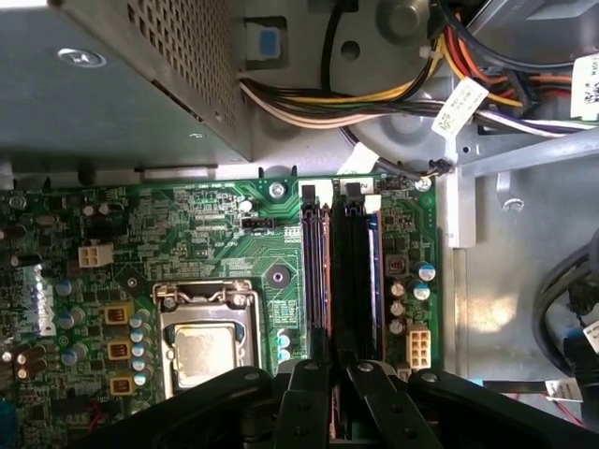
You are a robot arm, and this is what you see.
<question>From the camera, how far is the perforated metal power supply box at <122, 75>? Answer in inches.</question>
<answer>Roughly 2.5in.</answer>
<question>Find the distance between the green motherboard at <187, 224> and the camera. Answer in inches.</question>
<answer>Roughly 7.3in.</answer>
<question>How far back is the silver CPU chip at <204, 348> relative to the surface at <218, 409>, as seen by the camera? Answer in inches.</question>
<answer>Roughly 3.7in.</answer>
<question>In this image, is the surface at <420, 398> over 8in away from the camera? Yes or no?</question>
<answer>No.</answer>
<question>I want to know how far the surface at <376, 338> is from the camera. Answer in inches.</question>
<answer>Roughly 6.6in.</answer>
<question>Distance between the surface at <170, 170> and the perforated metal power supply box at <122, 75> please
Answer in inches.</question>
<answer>Roughly 5.1in.</answer>
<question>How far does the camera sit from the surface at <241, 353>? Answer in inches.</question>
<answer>Roughly 7.3in.</answer>
